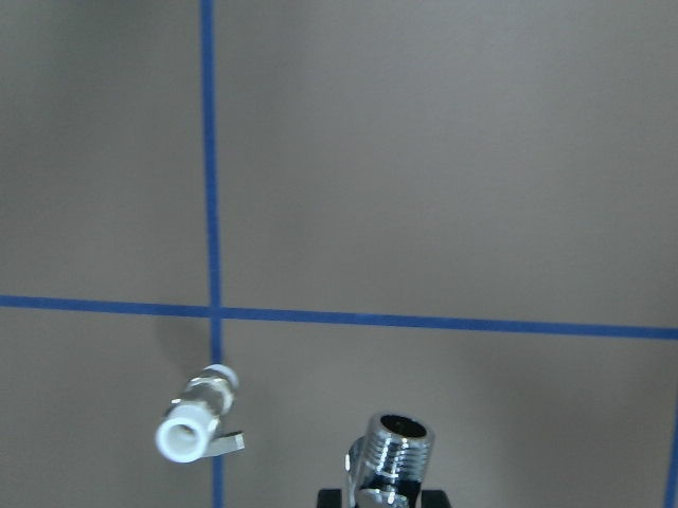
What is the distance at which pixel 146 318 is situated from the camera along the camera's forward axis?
1.372ft

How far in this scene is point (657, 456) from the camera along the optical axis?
41.2cm

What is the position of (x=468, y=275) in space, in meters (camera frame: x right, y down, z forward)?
(0.106, 0.019, 0.398)

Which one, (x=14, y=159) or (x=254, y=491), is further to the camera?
(x=254, y=491)

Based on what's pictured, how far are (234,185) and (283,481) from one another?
0.262 metres

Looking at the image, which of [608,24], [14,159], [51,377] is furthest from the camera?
[51,377]

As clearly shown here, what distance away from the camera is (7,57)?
1.286 feet

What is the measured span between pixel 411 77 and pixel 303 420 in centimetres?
29.8

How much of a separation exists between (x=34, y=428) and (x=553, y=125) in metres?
0.514

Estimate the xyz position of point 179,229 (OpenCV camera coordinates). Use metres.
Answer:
(-0.132, -0.019, 0.406)

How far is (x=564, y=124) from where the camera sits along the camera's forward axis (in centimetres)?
37.7

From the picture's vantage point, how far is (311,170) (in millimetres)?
393

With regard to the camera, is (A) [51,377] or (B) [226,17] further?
(A) [51,377]

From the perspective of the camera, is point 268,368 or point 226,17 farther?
point 268,368

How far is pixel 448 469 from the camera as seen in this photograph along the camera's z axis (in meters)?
0.423

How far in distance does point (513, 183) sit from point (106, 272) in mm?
343

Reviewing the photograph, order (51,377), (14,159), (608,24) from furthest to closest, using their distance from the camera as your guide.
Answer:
(51,377)
(14,159)
(608,24)

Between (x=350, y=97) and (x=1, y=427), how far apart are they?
42.5 cm

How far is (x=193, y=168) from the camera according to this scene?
1.305 feet

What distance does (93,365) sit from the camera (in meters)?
0.427

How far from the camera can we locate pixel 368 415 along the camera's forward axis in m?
0.420

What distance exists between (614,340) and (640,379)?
0.134 feet

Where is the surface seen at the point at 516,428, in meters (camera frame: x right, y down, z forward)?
(0.150, 0.149, 0.414)
